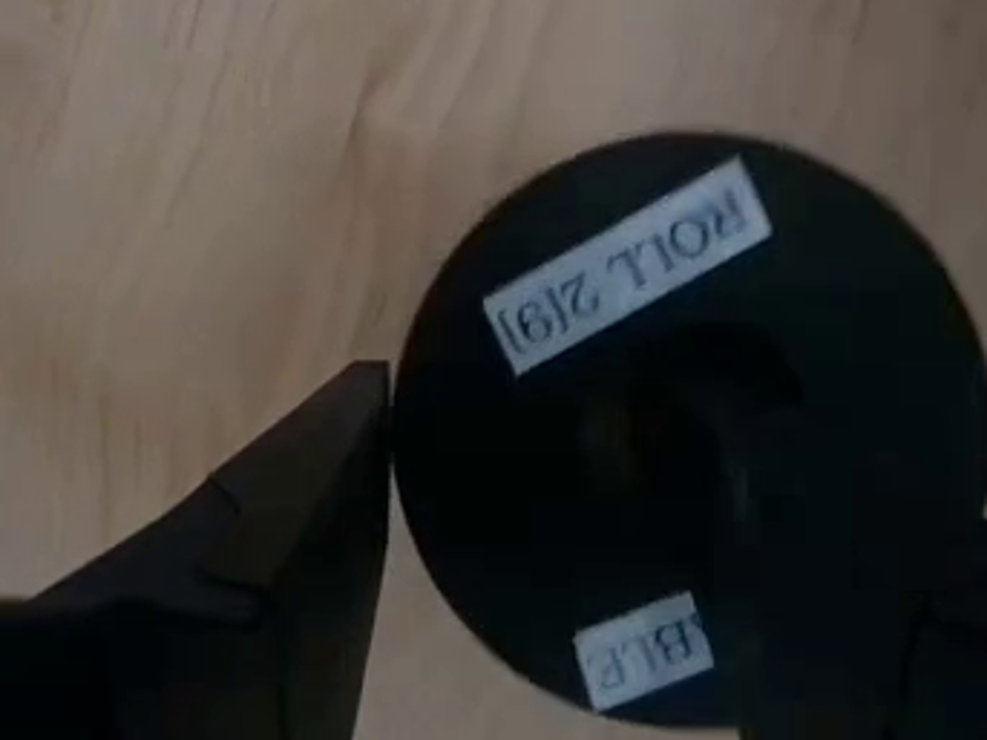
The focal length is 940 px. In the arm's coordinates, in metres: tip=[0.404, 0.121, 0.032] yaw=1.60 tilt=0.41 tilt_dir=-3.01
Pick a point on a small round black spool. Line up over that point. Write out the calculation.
Small round black spool: pixel (881, 488)
Going straight down, the gripper lands at: (520, 377)
Error right in the picture ≈ 0.026 m
Error up in the picture ≈ -0.003 m
Picture right, in the arm's axes = (cos(yaw), sin(yaw)) = (cos(1.60), sin(1.60)) = (-0.029, 1.000)
Picture up, in the arm's axes = (-sin(yaw), cos(yaw)) = (-1.000, -0.029)
Move = error right × picture right + error up × picture up = 0.026 × (-0.029, 1.000) + (-0.003) × (-1.000, -0.029) = (0.002, 0.026) m
Goal = tip + move = (0.404, 0.121) + (0.002, 0.026) = (0.406, 0.147) m
Distance to move = √(0.002² + 0.026²) = 0.026 m
Lined up to begin with (within 0.02 m)? 0.026 ≥ 0.02, so no
